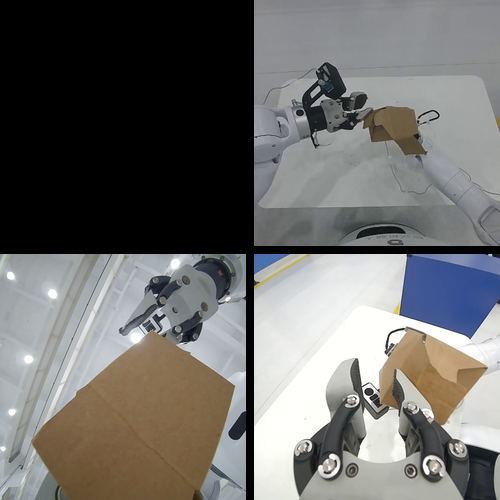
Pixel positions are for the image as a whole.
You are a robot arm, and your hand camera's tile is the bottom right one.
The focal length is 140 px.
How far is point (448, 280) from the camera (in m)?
0.841
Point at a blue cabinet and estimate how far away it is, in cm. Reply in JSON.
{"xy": [452, 292], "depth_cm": 89.0}
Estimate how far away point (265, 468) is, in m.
0.363
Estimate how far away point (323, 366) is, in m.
0.540
